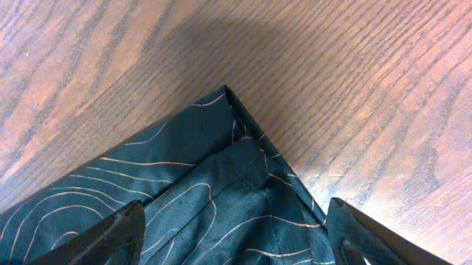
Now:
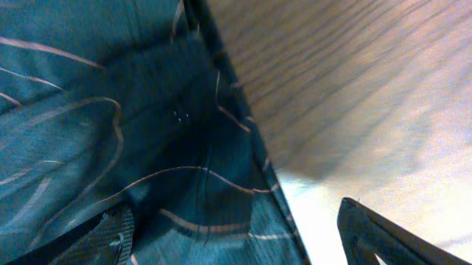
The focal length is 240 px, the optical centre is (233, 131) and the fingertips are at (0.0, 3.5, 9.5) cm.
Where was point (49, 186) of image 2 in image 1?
[173, 246]
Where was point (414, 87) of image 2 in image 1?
[409, 124]
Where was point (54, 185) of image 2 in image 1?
[177, 245]
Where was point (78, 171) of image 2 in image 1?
[190, 233]
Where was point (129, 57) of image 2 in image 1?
[211, 157]
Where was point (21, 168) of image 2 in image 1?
[159, 236]
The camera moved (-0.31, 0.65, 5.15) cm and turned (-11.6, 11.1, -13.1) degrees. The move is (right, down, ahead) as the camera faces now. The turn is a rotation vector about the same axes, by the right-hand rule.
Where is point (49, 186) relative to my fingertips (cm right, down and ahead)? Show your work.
Same point in image 1: (173, 246)
Lens distortion: small
Without the rotation = (173, 246) rotated by (11.6, -11.1, 13.1) degrees = (107, 176)
Disparity in x = 107 - 49 = 58 px
Pixels from centre = 107 - 233 = -126 px
Depth = (focal length × move right - pixels from centre × move ahead) / disparity = (240 × (-0.31) - (-126) × 5.15) / 58 = (-74.4 - (-648.9)) / 58 = 574.5 / 58 = 9.9 cm
Right of the camera = (x - centre x) × depth / focal length = (49 - 233) × 9.9 / 240 = -7.6 cm
Down from the camera = (y - centre y) × depth / focal length = (186 - 131) × 9.9 / 240 = 2.3 cm
From the fingertips = (right, down, depth) - fingertips = (-7.6, 2.3, 9.9) - (0.0, 3.5, 9.5) = (-7.6, -1.2, 0.4) cm
Between the fingers? no
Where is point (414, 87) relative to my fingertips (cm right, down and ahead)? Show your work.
Same point in image 1: (409, 124)
Lens distortion: small
Without the rotation = (409, 124) rotated by (11.6, -11.1, 13.1) degrees = (350, 110)
Disparity in x = 350 - 414 = -64 px
Pixels from centre = 350 - 233 = 117 px
Depth = (focal length × move right - pixels from centre × move ahead) / disparity = (240 × (-0.31) - 117 × 5.15) / (-64) = (-74.4 - 602.55) / (-64) = -676.95 / (-64) = 10.6 cm
Right of the camera = (x - centre x) × depth / focal length = (414 - 233) × 10.6 / 240 = 8.0 cm
Down from the camera = (y - centre y) × depth / focal length = (87 - 131) × 10.6 / 240 = -1.9 cm
From the fingertips = (right, down, depth) - fingertips = (8.0, -1.9, 10.6) - (0.0, 3.5, 9.5) = (8.0, -5.4, 1.1) cm
Between the fingers? no
